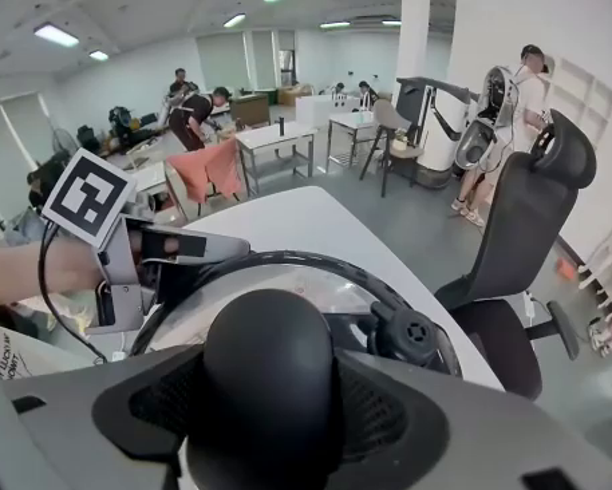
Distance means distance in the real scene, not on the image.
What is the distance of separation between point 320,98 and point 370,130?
8.772 feet

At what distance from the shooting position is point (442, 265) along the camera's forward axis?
1.494 meters

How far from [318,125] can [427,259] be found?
3.933m

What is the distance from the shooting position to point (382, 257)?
46.5cm

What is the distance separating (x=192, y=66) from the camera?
3.785 m

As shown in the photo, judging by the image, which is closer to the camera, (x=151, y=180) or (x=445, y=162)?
(x=151, y=180)

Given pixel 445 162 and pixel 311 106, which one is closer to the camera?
pixel 445 162

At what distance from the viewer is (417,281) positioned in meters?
0.420

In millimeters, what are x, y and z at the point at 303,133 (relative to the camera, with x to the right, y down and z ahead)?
(1, -1083, 1838)

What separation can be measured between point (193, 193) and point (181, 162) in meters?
0.349

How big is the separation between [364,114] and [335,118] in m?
0.356

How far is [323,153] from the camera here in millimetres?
2704

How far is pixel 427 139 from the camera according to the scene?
5.963ft

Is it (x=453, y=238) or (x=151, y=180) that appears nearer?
(x=151, y=180)

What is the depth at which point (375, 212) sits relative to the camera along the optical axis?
1.849 metres

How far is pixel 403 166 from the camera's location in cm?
217.1

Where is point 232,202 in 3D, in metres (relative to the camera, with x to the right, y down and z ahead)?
(-0.784, -0.463, 2.061)
